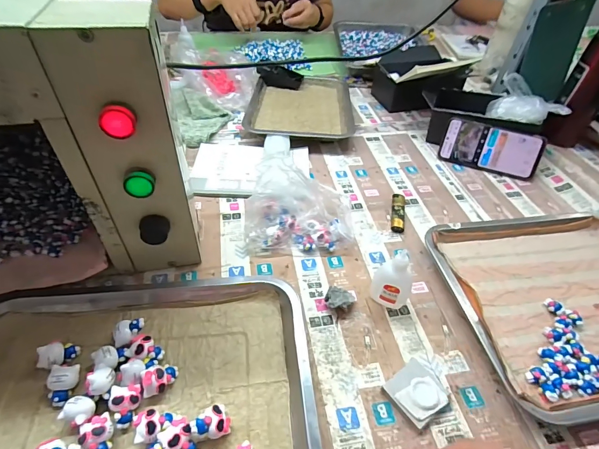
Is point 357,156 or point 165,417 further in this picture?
point 357,156

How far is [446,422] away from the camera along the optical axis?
0.34 metres

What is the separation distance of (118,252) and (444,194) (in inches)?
19.54

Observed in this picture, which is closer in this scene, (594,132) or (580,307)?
(580,307)

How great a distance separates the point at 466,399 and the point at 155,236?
1.204 ft

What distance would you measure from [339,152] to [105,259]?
0.42 m

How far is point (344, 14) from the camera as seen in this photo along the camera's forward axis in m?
2.05

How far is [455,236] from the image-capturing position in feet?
1.66

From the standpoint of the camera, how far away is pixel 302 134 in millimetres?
651

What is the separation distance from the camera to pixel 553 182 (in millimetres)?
604

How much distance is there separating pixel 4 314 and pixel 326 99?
2.211ft

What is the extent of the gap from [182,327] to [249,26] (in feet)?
2.73

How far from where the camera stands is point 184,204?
382mm

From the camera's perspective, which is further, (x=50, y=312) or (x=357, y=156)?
(x=357, y=156)

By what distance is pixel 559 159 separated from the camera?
0.62 metres

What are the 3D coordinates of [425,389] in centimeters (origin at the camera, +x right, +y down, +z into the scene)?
(12.4, 16.2, 34.4)

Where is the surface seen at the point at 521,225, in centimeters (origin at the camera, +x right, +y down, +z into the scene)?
(33.7, 0.1, 53.2)

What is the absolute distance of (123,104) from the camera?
0.968 ft

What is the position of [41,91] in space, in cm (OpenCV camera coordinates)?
(-20.2, -10.4, 27.4)

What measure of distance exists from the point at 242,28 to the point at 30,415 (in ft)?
3.04

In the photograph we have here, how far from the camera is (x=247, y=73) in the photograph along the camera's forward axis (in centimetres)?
75.9

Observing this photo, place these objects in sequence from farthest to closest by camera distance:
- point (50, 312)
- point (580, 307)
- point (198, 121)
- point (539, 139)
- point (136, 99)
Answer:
point (198, 121) > point (539, 139) > point (580, 307) > point (50, 312) > point (136, 99)

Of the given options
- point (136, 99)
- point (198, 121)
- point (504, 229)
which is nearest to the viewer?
point (136, 99)
